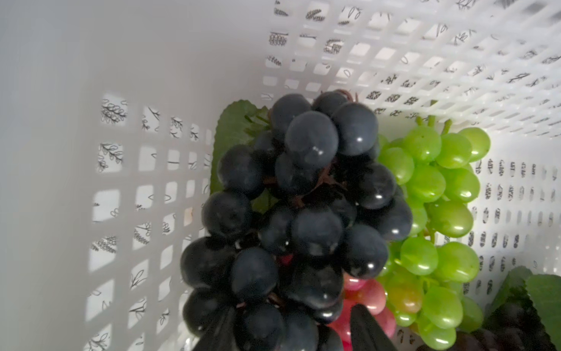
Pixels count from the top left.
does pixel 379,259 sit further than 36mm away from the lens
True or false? true
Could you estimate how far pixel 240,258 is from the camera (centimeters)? That's 9.2cm.
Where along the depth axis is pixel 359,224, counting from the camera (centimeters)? Roughly 9.6cm.
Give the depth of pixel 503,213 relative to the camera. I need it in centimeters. I'd say 17.5cm.
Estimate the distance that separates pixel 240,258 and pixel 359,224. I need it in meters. Close to 0.045m.
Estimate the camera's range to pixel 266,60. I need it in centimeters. Roughly 9.9cm.
